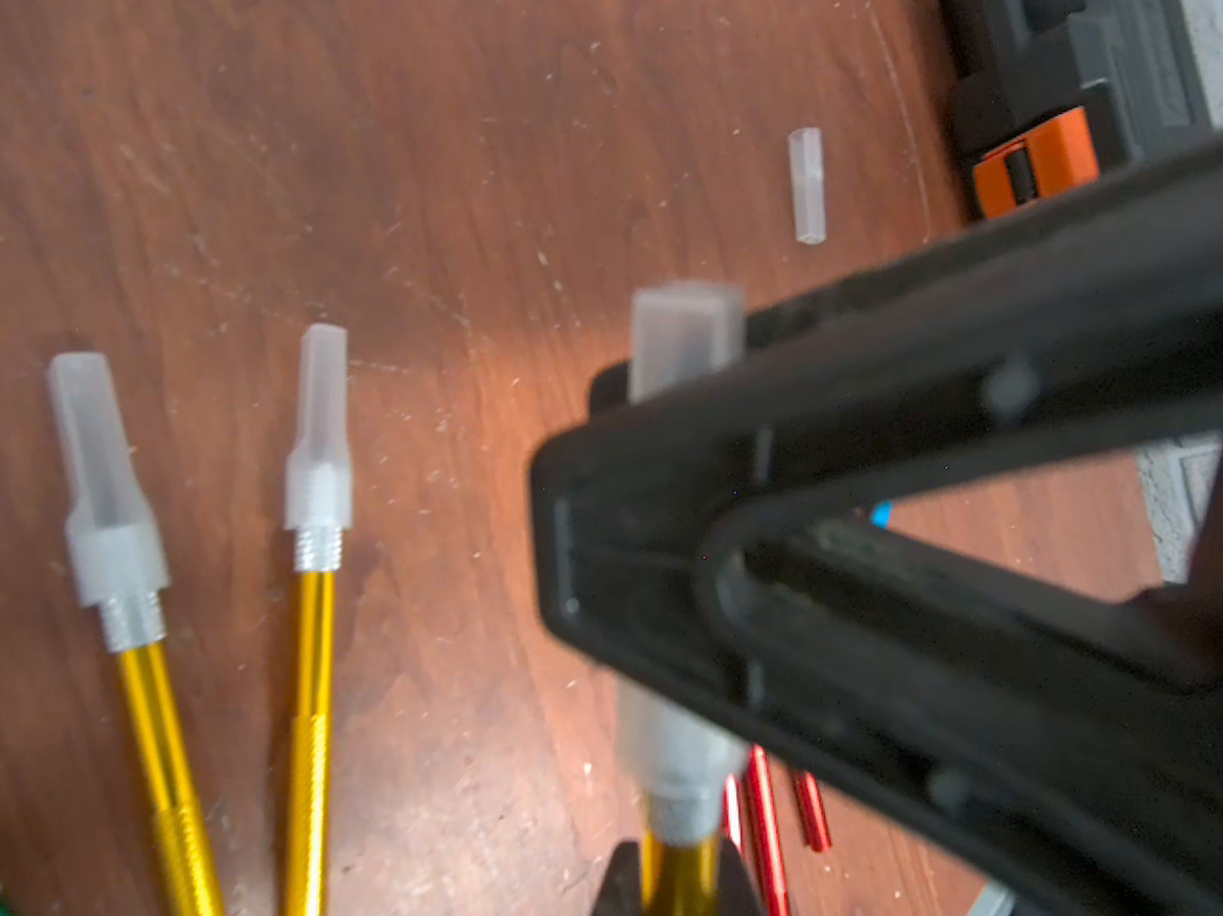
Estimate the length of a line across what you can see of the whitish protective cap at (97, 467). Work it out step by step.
True size ≈ 4.0 cm
Edges: (73, 354), (126, 597)
Apparent size = √((126 - 73)² + (597 - 354)²) = 249 px
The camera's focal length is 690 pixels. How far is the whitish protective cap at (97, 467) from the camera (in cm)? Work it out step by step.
Distance = focal length · true size / apparent size = 690 · 4.0 / 249 = 11.1 cm
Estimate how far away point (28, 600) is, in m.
0.116
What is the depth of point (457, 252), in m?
0.178
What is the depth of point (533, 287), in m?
0.192
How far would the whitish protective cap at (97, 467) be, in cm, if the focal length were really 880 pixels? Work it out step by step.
Distance = focal length · true size / apparent size = 880 · 4.0 / 249 = 14.1 cm
